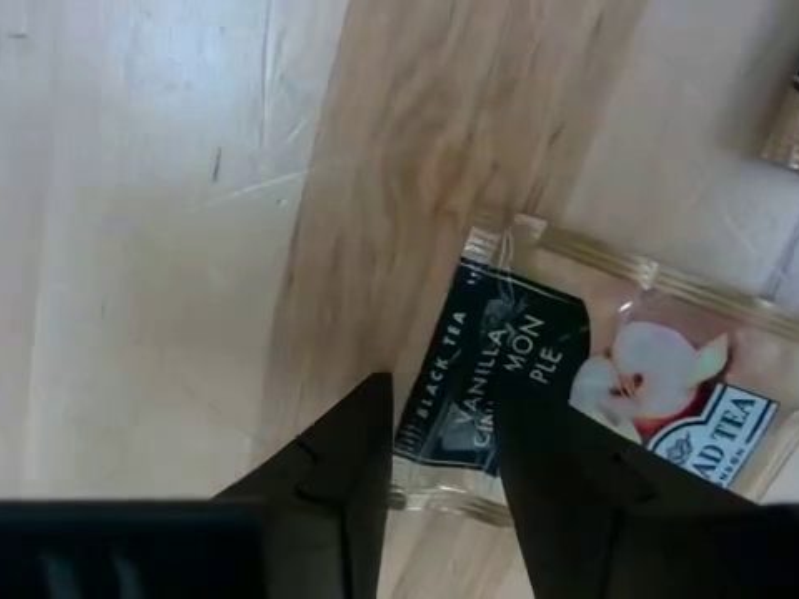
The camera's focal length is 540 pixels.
As the wrist camera sees it, which direction, left or right, brings the gripper toward contact with the beige tea packet near column 706, row 373?
Answer: right
Turn this picture through a full turn: is the beige tea packet near column 706, row 373 then on the right or left of it?
Answer: right
